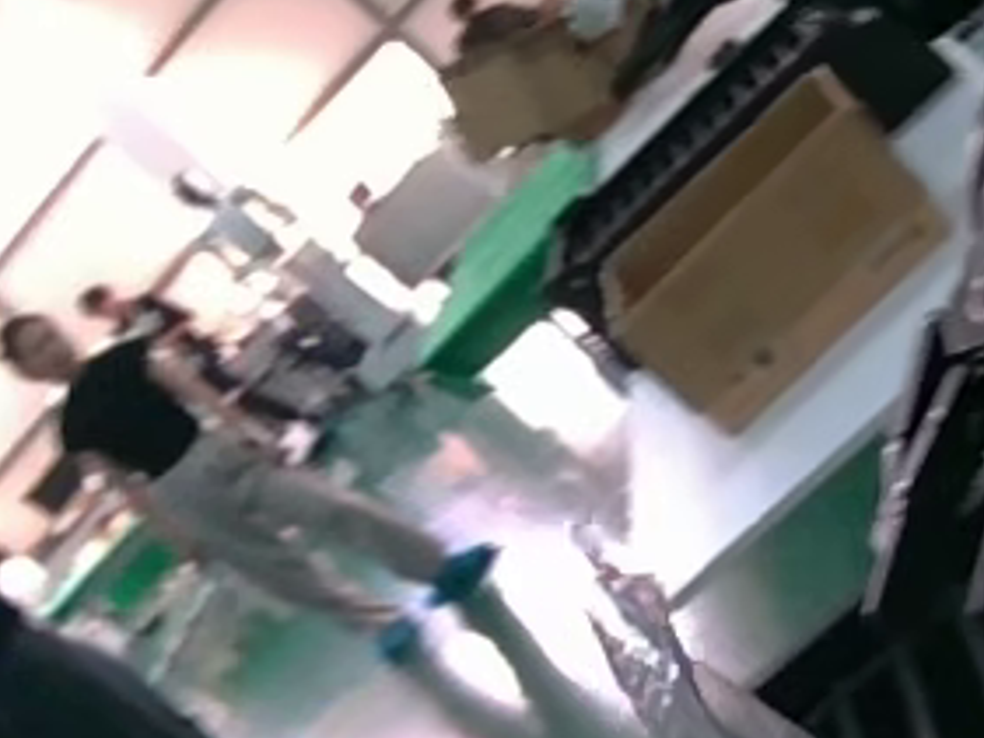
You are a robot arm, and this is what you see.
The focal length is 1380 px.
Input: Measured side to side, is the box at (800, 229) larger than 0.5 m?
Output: No
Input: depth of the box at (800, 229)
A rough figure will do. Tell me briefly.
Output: Roughly 1.3 m.
